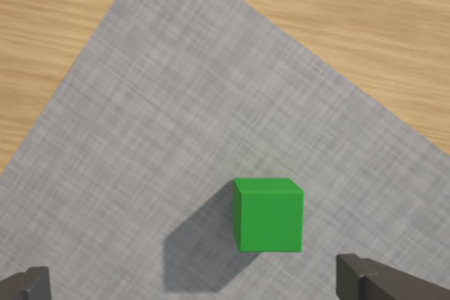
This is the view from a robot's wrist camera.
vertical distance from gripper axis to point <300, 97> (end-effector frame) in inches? up by 2.4 in
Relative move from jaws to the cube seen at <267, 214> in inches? right by 1.6 in, up by 0.0 in, forward by 2.8 in
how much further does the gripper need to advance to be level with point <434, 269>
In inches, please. about 4.0 in
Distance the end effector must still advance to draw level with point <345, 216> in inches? about 4.0 in
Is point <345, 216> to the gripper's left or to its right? right
